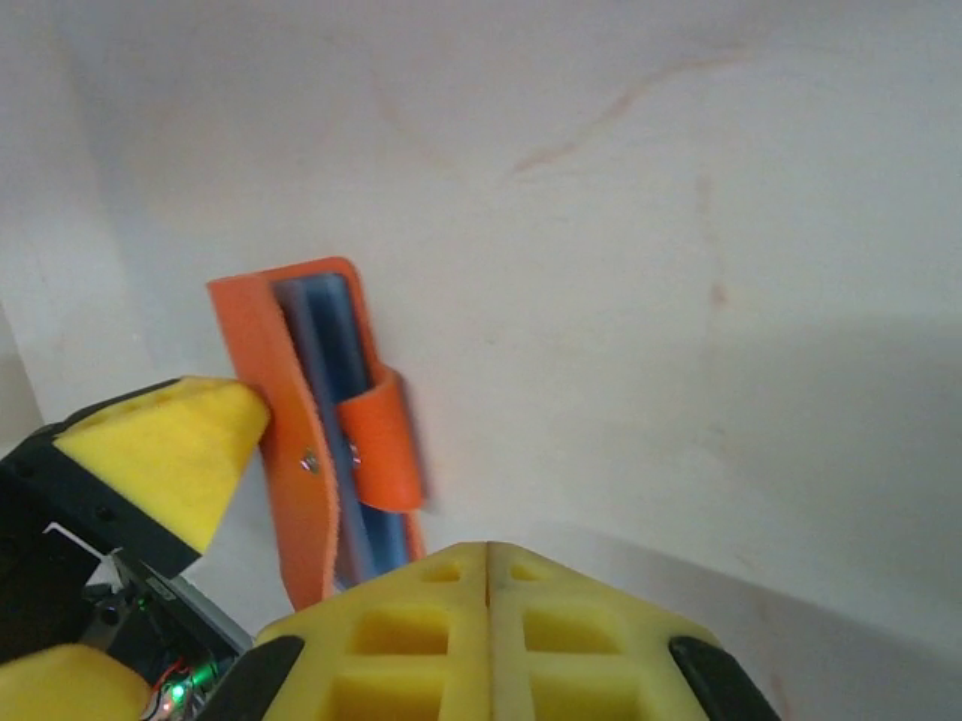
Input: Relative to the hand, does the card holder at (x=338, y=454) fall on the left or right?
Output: left
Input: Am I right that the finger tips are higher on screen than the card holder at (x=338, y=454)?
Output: no
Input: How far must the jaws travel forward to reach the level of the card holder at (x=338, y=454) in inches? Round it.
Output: 2
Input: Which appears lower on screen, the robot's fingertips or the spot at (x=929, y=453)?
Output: the robot's fingertips
